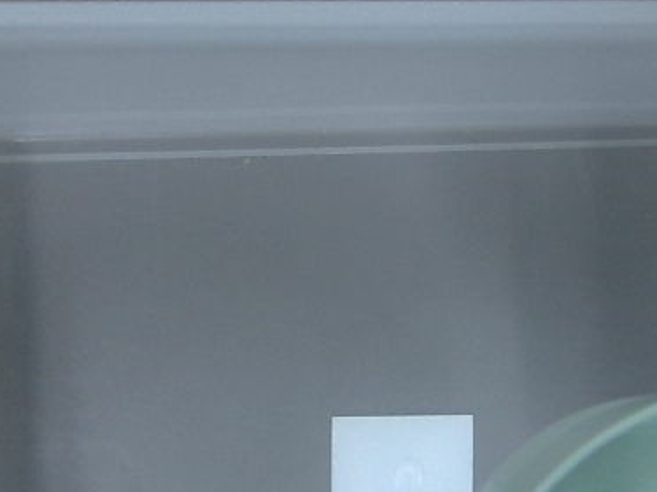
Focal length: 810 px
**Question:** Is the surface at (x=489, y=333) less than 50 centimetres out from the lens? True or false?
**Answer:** true

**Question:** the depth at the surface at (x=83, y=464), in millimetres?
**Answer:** approximately 257 millimetres

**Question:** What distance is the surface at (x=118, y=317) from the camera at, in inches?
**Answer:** approximately 10.1 inches

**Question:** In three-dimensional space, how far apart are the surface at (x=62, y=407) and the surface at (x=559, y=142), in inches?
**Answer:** approximately 7.0 inches

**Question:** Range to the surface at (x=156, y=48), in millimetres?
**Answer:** approximately 166 millimetres

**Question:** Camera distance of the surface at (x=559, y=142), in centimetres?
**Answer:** approximately 26.3 centimetres

